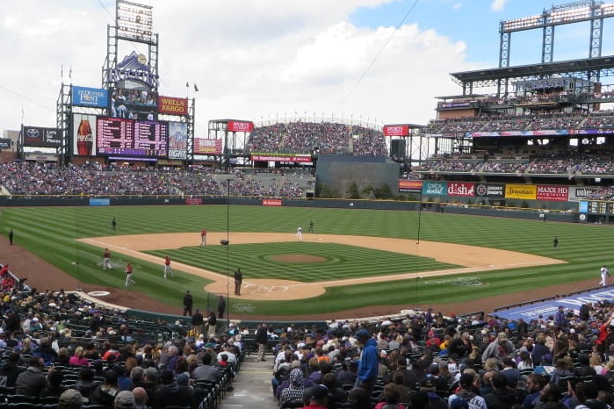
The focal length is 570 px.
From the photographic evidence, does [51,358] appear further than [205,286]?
No

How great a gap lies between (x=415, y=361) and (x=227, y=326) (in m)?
10.8

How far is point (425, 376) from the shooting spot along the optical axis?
8.91 m

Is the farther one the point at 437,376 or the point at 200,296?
the point at 200,296

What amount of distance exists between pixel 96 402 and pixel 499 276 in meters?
28.6

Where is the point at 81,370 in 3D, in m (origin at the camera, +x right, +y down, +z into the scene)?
(-2.80, 2.07, 7.01)

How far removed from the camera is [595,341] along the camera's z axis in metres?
14.3

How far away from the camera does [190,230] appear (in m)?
48.9

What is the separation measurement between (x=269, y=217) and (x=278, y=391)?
54488 mm

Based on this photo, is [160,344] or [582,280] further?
[582,280]

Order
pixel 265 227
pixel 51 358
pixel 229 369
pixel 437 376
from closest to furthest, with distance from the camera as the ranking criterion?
1. pixel 437 376
2. pixel 51 358
3. pixel 229 369
4. pixel 265 227

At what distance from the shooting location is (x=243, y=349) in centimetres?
1789

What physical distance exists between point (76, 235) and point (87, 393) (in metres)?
38.6

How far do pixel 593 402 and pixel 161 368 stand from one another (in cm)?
628

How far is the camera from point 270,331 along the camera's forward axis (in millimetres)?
19940

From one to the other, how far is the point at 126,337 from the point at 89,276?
14.2m

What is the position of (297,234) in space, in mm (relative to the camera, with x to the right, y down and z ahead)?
(-831, 2576, 48348)

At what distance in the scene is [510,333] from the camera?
17.3 meters

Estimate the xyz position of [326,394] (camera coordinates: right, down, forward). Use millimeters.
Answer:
(205, 2040, 6106)

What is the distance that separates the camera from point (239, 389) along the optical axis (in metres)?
12.7

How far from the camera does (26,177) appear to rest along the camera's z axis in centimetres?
7711

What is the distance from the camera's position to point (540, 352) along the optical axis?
1221 cm

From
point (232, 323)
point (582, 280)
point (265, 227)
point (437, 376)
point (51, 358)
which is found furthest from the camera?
point (265, 227)
